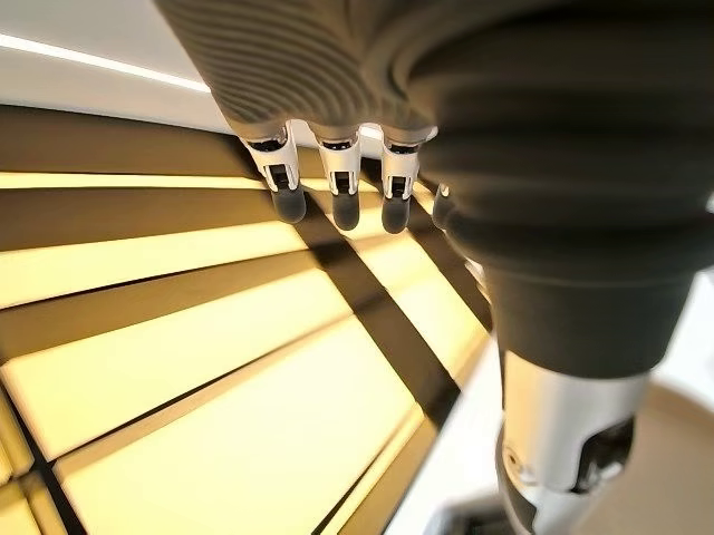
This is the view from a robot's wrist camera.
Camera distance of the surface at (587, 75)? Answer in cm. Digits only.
5.3
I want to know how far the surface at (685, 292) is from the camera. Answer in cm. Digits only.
7.9
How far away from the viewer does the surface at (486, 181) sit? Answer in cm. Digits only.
7.1
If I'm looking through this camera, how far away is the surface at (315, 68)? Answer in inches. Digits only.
2.9
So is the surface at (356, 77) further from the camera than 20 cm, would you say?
No
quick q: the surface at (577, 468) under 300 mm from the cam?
Yes
